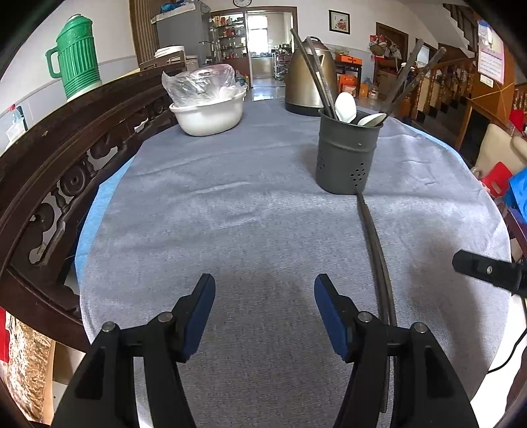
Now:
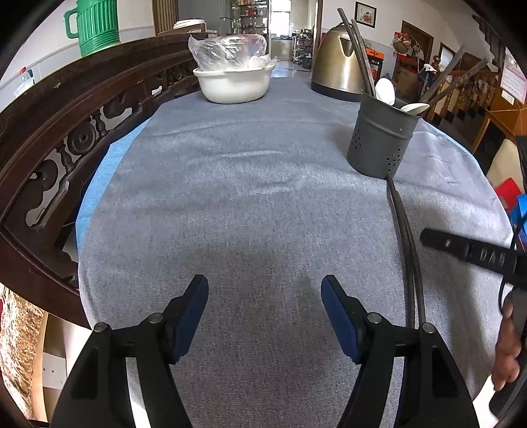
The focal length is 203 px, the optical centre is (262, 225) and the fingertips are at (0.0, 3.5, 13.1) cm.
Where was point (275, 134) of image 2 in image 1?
[245, 164]
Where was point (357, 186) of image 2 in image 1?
[324, 207]
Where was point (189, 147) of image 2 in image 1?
[168, 185]
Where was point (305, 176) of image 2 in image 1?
[271, 204]
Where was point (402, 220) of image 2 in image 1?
[372, 233]
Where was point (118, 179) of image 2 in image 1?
[108, 220]
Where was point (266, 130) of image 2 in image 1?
[237, 161]
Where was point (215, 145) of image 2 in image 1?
[192, 181]
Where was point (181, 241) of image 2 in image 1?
[163, 274]
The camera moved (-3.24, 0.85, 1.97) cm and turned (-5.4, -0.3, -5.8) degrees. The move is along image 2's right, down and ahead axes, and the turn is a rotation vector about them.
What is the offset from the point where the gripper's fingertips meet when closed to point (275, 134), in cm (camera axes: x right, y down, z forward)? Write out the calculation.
Same point in image 1: (245, 164)
Lens distortion: small
With the camera's turn undone = (245, 164) rotated by (5.4, 0.3, 5.8) degrees = (253, 141)
Shift in x = 253 - 275 = -22 px
Pixels from centre = 253 - 262 = -9 px
Depth = (focal length * move right - pixels from centre * move ahead) / shift = (203 * (-3.24) - (-9) * 1.97) / (-22) = (-657.72 - (-17.73)) / (-22) = -639.99 / (-22) = 29.1 cm
Right of the camera: about 2.0 cm
Down from the camera: about -14.3 cm
Offset = (right, down, depth) - fingertips = (2.0, -14.3, 29.1) - (0.0, 3.5, 13.1) = (2.0, -17.8, 16.0) cm
Between the fingers? no
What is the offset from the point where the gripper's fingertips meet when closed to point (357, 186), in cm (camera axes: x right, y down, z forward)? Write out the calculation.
Same point in image 1: (324, 207)
Lens distortion: too large to triangulate
Depth: about 21.7 cm
Right of the camera: about 11.2 cm
Down from the camera: about -4.6 cm
Offset = (right, down, depth) - fingertips = (11.2, -4.6, 21.7) - (0.0, 3.5, 13.1) = (11.2, -8.1, 8.6) cm
Between the fingers? no
